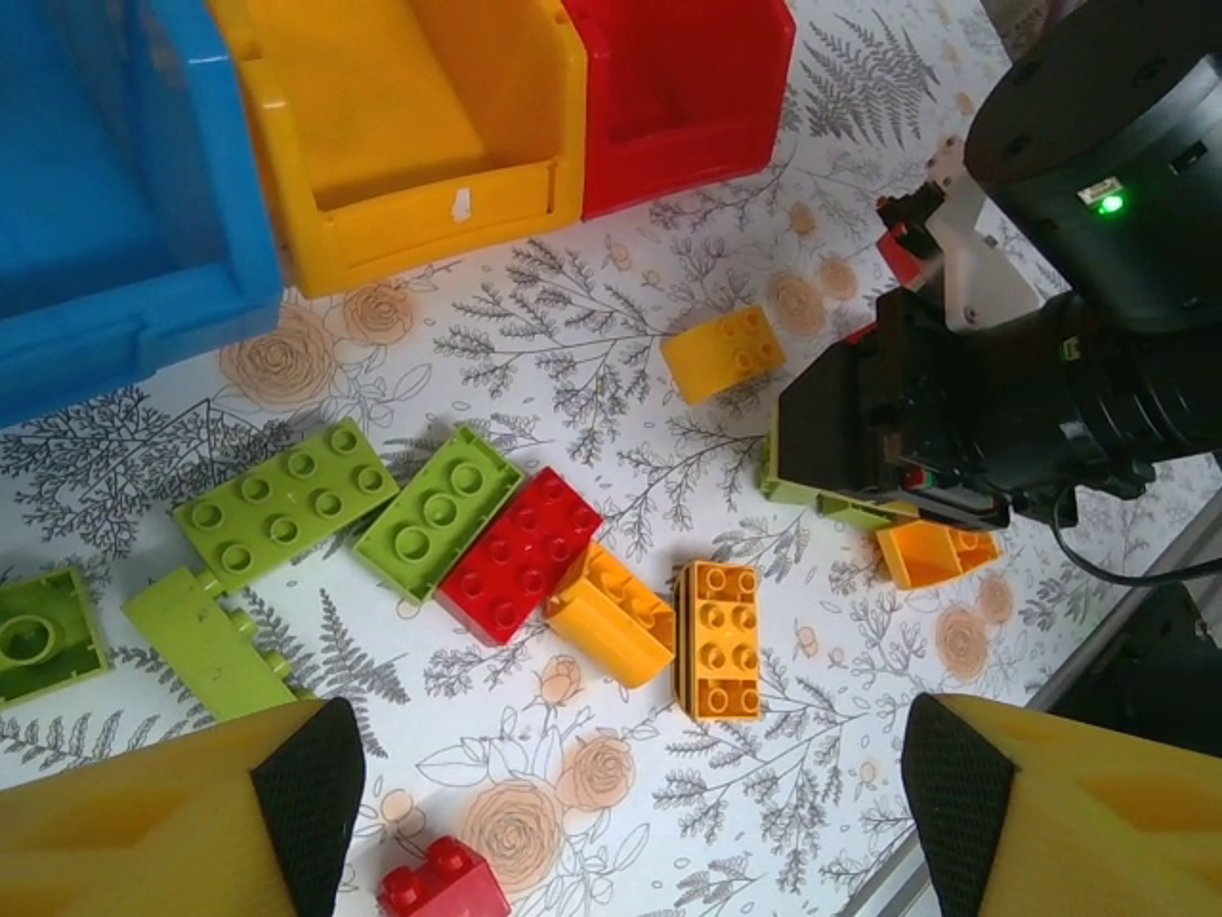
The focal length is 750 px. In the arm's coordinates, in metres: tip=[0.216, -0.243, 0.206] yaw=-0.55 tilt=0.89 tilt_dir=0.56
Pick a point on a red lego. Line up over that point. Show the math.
Red lego: at (520, 558)
Where the gripper would land: (366, 717)
Gap right in the image ≈ 0.046 m
Gap up in the image ≈ 0.054 m
Image right, in the arm's axes = (cos(yaw), sin(yaw)) = (cos(-0.55), sin(-0.55)) = (0.853, -0.523)
Image up, in the arm's axes = (-sin(yaw), cos(yaw)) = (0.523, 0.853)
Move = gap right × image right + gap up × image up = 0.046 × (0.853, -0.523) + 0.054 × (0.523, 0.853) = (0.067, 0.022) m
New position = tip + move = (0.216, -0.243) + (0.067, 0.022) = (0.283, -0.221) m
Distance to move = √(0.067² + 0.022²) = 0.071 m
Lined up before moving (within 0.02 m)? 0.071 ≥ 0.02, so no
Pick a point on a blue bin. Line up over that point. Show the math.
Blue bin: at (138, 247)
Where the gripper would land: (366, 717)
Gap right in the image ≈ -0.092 m
Gap up in the image ≈ 0.155 m
Image right, in the arm's axes = (cos(yaw), sin(yaw)) = (cos(-0.55), sin(-0.55)) = (0.853, -0.523)
Image up, in the arm's axes = (-sin(yaw), cos(yaw)) = (0.523, 0.853)
Move = gap right × image right + gap up × image up = -0.092 × (0.853, -0.523) + 0.155 × (0.523, 0.853) = (0.003, 0.180) m
New position = tip + move = (0.216, -0.243) + (0.003, 0.180) = (0.219, -0.063) m
Distance to move = √(0.003² + 0.180²) = 0.180 m
Lined up before moving (within 0.02 m)? 0.180 ≥ 0.02, so no
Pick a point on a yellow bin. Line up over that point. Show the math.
Yellow bin: at (417, 125)
Where the gripper would land: (366, 717)
Gap right in the image ≈ -0.002 m
Gap up in the image ≈ 0.241 m
Image right, in the arm's axes = (cos(yaw), sin(yaw)) = (cos(-0.55), sin(-0.55)) = (0.853, -0.523)
Image up, in the arm's axes = (-sin(yaw), cos(yaw)) = (0.523, 0.853)
Move = gap right × image right + gap up × image up = -0.002 × (0.853, -0.523) + 0.241 × (0.523, 0.853) = (0.124, 0.207) m
New position = tip + move = (0.216, -0.243) + (0.124, 0.207) = (0.340, -0.036) m
Distance to move = √(0.124² + 0.207²) = 0.241 m
Lined up before moving (within 0.02 m)? 0.241 ≥ 0.02, so no
